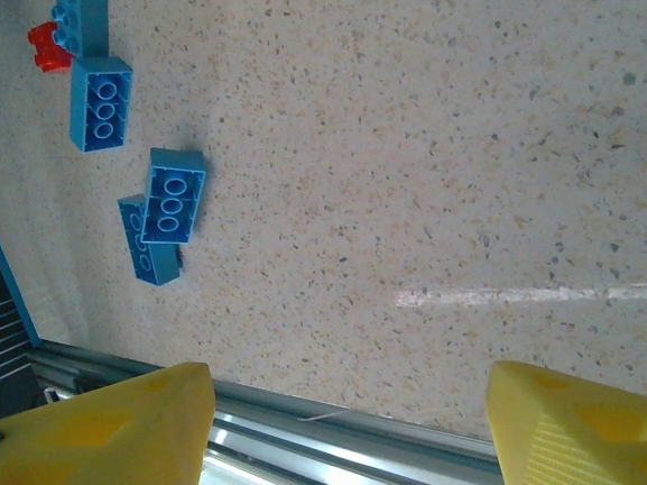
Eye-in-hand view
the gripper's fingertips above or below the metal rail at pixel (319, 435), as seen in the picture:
above
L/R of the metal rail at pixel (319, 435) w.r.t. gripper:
left
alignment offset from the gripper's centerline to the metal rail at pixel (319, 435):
left: 1.8 centimeters, down: 19.4 centimeters
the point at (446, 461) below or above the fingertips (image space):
below
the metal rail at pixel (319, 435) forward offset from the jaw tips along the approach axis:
13.6 centimeters
